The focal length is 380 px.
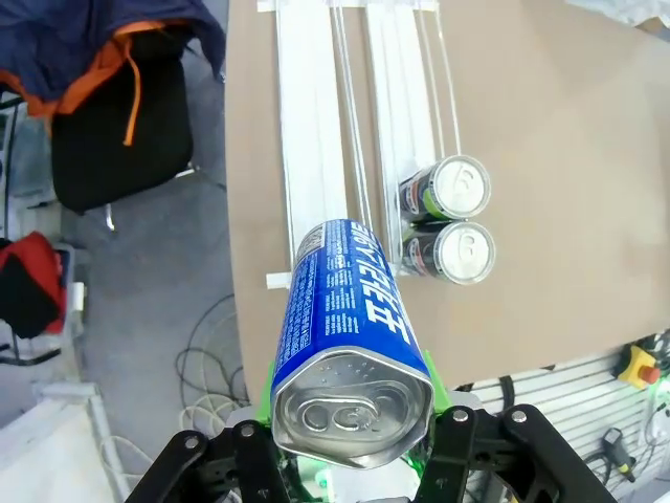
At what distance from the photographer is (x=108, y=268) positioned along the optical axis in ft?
4.288

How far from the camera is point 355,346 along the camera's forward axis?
0.108 metres

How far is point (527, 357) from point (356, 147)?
373 mm

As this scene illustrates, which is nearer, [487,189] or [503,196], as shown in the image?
[487,189]

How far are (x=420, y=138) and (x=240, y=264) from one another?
0.882 ft

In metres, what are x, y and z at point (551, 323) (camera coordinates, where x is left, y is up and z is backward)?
(-0.303, -0.077, -0.491)

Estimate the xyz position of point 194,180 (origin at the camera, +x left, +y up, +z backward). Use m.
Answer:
(0.560, 0.337, -1.327)

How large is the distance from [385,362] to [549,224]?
0.474 meters

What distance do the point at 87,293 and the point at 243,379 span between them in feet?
2.427

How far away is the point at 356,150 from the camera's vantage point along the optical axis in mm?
441

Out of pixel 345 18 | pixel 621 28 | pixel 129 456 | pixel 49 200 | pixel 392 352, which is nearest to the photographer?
pixel 392 352

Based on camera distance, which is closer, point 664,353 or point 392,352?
point 392,352

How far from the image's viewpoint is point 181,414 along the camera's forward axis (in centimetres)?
136.7

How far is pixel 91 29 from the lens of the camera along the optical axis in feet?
2.141

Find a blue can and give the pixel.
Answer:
[350, 313]

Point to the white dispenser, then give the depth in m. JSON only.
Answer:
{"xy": [308, 126], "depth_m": 0.431}

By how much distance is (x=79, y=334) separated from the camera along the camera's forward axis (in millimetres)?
1239

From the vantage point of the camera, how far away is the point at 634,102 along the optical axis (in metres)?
0.484

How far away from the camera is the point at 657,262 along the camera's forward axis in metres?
0.511
